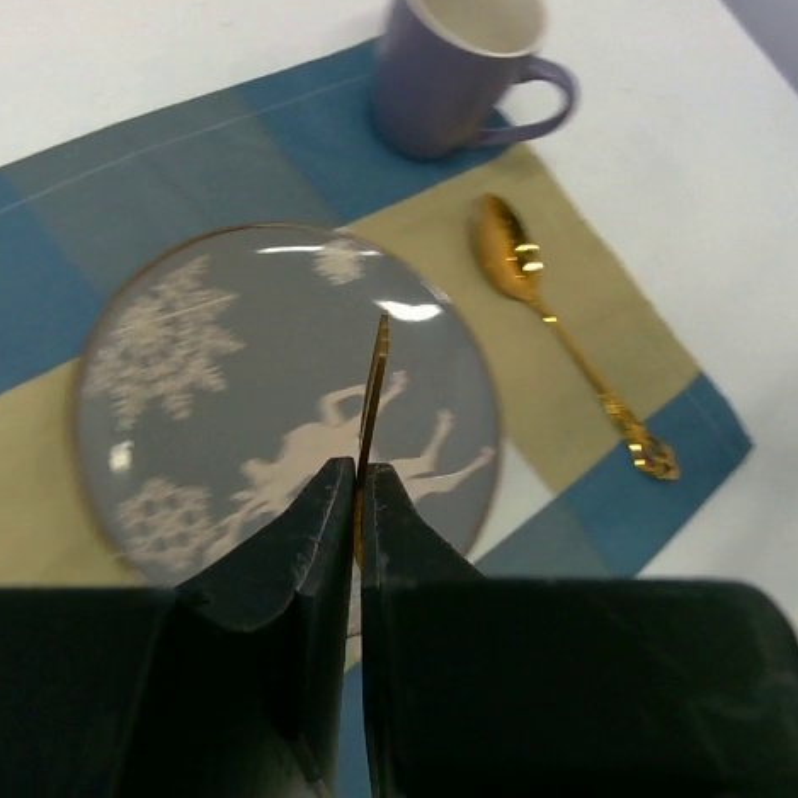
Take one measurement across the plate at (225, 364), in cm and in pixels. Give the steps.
True span ≈ 20.8 cm
Opposite edges: (75, 420), (486, 375)
Apparent span = sqrt((486 - 75)^2 + (420 - 375)^2) = 413 px
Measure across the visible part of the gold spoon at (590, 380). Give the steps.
True span ≈ 19.1 cm
Opposite edges: (477, 209), (654, 477)
Apparent span = sqrt((654 - 477)^2 + (477 - 209)^2) = 321 px
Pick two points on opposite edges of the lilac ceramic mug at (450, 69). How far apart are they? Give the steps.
True span ≈ 10.6 cm
Opposite edges: (376, 69), (567, 69)
Apparent span = 567 - 376 = 191 px
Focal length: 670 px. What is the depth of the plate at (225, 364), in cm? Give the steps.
Distance = focal length * true span / apparent span = 670 * 20.8 / 413 = 33.7 cm
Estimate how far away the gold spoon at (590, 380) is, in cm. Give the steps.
Distance = focal length * true span / apparent span = 670 * 19.1 / 321 = 39.9 cm
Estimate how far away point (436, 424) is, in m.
0.357
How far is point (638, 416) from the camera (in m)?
0.406
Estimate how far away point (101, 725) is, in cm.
3.0
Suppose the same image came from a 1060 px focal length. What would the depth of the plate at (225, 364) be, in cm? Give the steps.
Distance = focal length * true span / apparent span = 1060 * 20.8 / 413 = 53.4 cm
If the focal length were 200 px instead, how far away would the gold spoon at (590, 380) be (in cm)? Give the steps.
Distance = focal length * true span / apparent span = 200 * 19.1 / 321 = 11.9 cm
